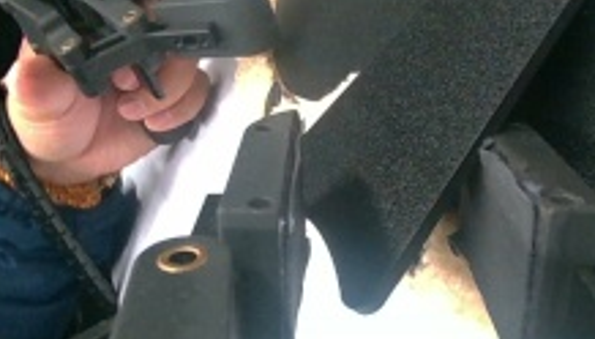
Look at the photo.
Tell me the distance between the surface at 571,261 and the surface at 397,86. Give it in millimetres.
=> 61 millimetres
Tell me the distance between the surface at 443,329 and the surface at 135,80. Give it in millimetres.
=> 182 millimetres
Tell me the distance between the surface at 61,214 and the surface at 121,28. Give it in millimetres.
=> 160 millimetres
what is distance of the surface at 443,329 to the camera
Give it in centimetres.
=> 14.2 centimetres
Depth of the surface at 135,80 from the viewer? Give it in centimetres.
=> 26.7 centimetres
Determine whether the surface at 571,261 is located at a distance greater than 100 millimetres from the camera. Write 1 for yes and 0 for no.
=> 0
